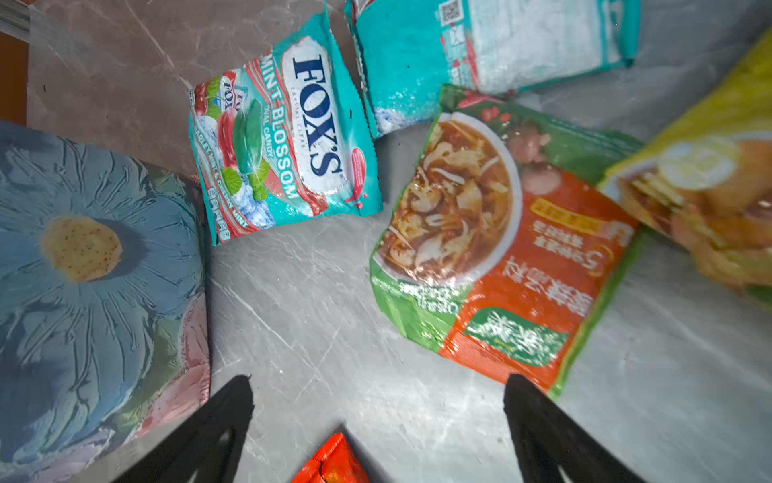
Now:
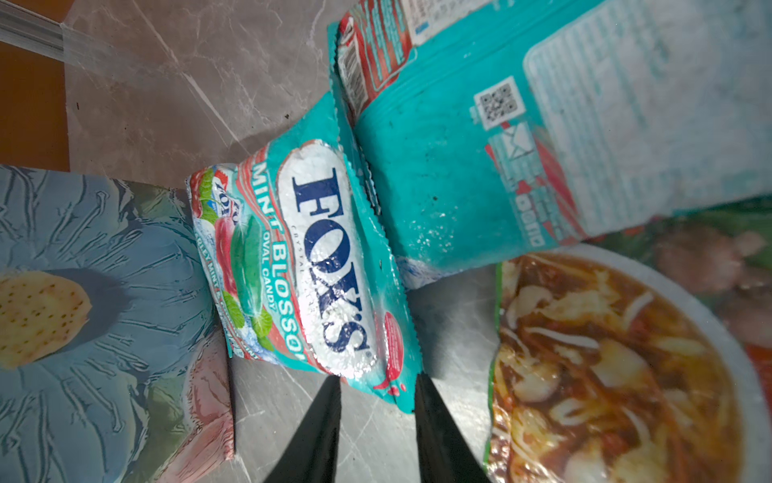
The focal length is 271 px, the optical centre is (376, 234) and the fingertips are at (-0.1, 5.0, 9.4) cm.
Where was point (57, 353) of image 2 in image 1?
[101, 279]
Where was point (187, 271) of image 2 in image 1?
[186, 238]
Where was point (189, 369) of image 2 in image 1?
[183, 316]
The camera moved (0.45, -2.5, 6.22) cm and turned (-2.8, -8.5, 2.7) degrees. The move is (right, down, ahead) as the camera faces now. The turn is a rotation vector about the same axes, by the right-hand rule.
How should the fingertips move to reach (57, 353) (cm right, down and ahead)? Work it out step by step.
Match in image 1: (101, 279)
Lens distortion: small
Without the rotation = (101, 279) rotated by (2.8, 8.5, -2.7) degrees = (176, 271)
Parallax in x = 176 - 57 = 119 px
Pixels from centre = 176 - 376 = -200 px
Depth = (focal length · move right - pixels from centre · move ahead) / parallax = (271 · 0.45 - (-200) · 6.22) / 119 = (121.95 - (-1244)) / 119 = 1365.95 / 119 = 11.5 cm
Right of the camera ≈ -13.5 cm
Down from the camera ≈ 4.7 cm
Offset = (right, down, depth) - fingertips = (-13.5, 4.7, 11.5) - (-0.1, 5.0, 9.4) = (-13.4, -0.3, 2.1) cm
Is that point where the fingertips would close? no
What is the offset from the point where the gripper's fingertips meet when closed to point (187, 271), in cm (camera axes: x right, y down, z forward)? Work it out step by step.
Match in image 1: (186, 238)
Lens distortion: small
Without the rotation = (186, 238) rotated by (2.8, 8.5, -2.7) degrees = (241, 232)
Parallax in x = 241 - 187 = 54 px
Pixels from centre = 241 - 376 = -135 px
Depth = (focal length · move right - pixels from centre · move ahead) / parallax = (271 · 0.45 - (-135) · 6.22) / 54 = (121.95 - (-839.7)) / 54 = 961.65 / 54 = 17.8 cm
Right of the camera = (x - centre x) · depth / focal length = (187 - 376) · 17.8 / 271 = -12.4 cm
Down from the camera = (y - centre y) · depth / focal length = (271 - 234) · 17.8 / 271 = 2.4 cm
Offset = (right, down, depth) - fingertips = (-12.4, 2.4, 17.8) - (-0.1, 5.0, 9.4) = (-12.3, -2.6, 8.4) cm
Is that point where the fingertips would close? no
